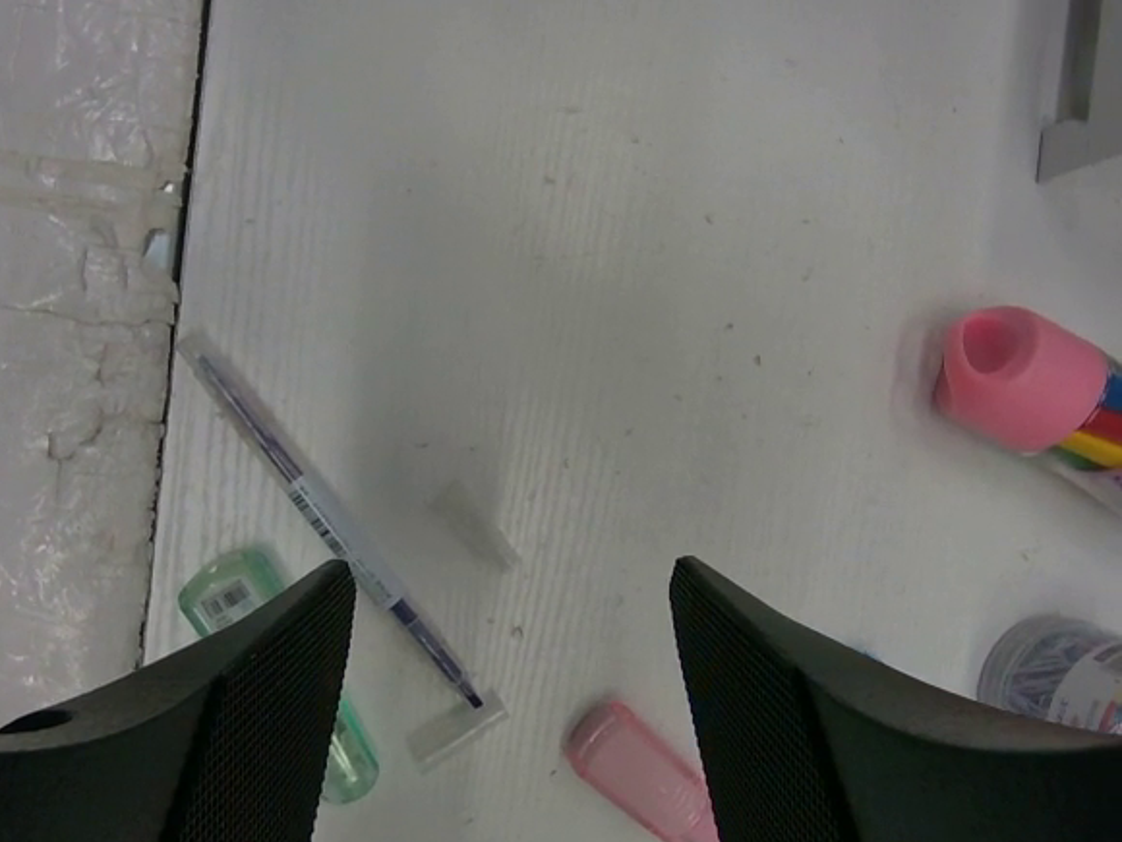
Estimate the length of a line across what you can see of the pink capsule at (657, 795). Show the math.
True size ~ 2.5 cm
Opposite edges: (638, 821), (684, 761)
Size in the image = sqrt((684 - 638)**2 + (821 - 761)**2) = 76 px
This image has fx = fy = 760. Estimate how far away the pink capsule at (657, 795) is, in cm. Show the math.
Distance from the camera = focal length * true size / size in the image = 760 * 2.5 / 76 = 25.0 cm
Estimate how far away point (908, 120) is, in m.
0.266
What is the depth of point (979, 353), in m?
0.248
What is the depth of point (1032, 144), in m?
0.276
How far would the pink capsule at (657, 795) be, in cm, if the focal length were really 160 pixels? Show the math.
Distance from the camera = focal length * true size / size in the image = 160 * 2.5 / 76 = 5.3 cm
